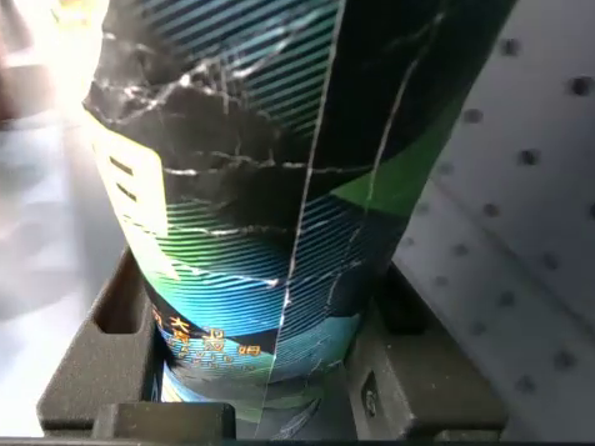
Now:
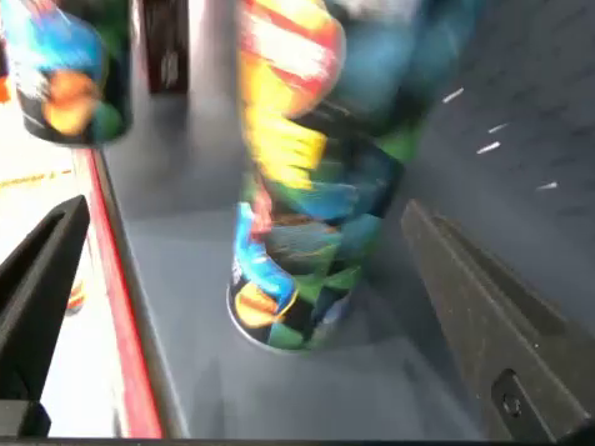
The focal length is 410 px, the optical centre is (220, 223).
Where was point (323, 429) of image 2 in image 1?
out of view
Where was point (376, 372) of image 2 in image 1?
out of view
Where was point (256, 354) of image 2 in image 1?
out of view
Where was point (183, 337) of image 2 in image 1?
out of view
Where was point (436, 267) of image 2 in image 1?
on the gripper
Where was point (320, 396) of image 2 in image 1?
out of view
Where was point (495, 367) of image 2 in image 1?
on the gripper
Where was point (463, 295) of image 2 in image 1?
on the gripper
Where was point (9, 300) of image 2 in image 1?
on the gripper
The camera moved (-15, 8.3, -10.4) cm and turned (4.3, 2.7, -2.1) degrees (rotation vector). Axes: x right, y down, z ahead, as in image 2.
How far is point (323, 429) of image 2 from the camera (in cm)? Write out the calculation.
In image 1: out of view, so can't triangulate
Depth by eye ≈ 20.1 cm
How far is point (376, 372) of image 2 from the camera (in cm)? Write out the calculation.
In image 1: out of view, so can't triangulate
Depth by eye ≈ 22.2 cm
